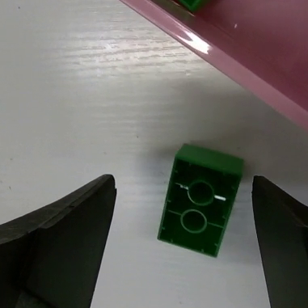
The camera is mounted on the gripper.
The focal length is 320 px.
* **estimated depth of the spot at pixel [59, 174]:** 7.7 in
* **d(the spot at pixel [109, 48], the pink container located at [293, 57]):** 3.5 in
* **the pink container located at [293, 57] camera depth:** 5.2 in
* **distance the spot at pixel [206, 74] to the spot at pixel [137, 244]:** 4.3 in
